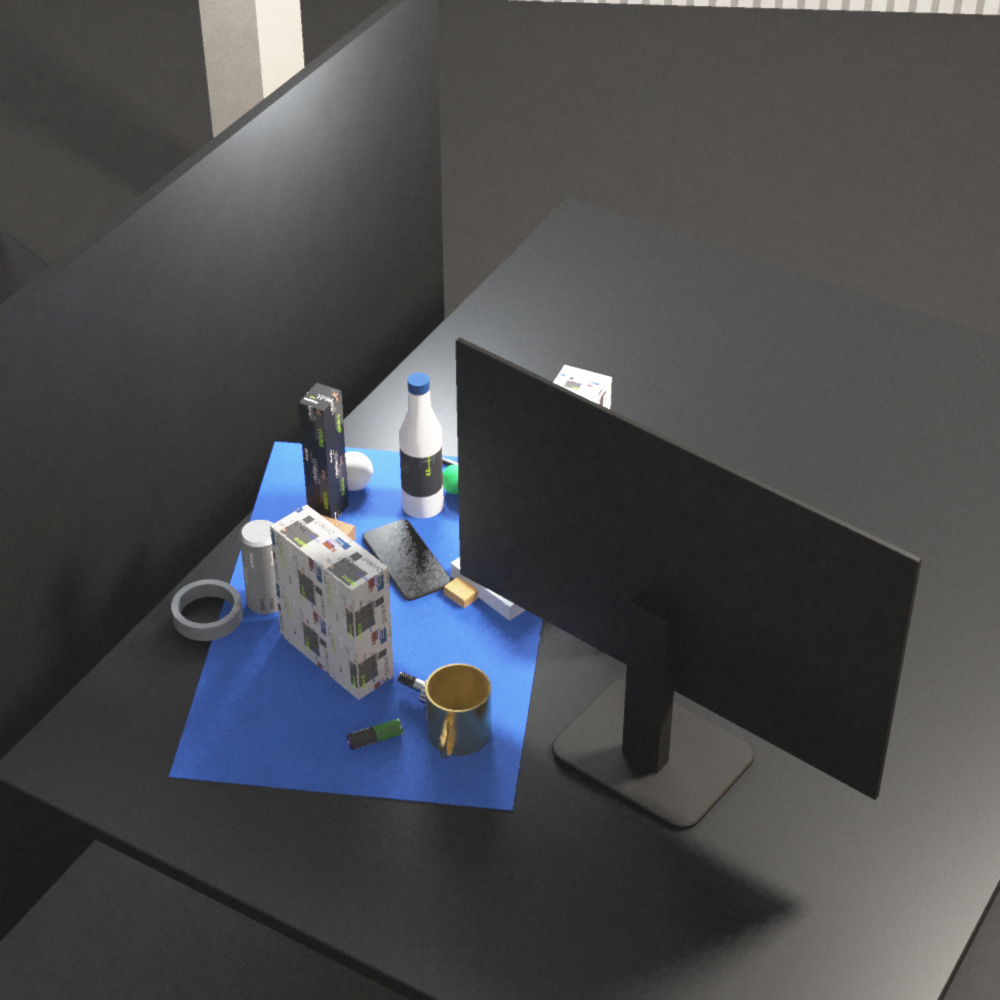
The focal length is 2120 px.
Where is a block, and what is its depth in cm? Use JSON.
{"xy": [461, 592], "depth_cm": 289.7}
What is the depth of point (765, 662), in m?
2.455
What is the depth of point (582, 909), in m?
2.521
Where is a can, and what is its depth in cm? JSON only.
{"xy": [258, 567], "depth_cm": 282.4}
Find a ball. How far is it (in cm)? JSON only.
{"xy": [358, 471], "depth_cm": 303.9}
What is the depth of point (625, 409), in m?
3.217
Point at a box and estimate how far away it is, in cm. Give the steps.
Pixel: (324, 451)
Edges: (302, 453), (344, 450)
Span in pixels = sqrt((344 - 302)^2 + (453 - 450)^2) = 42 px
True span: about 6.0 cm
Distance from the camera = focal length * true span / span in pixels = 2120 * 6.0 / 42 = 302.9 cm
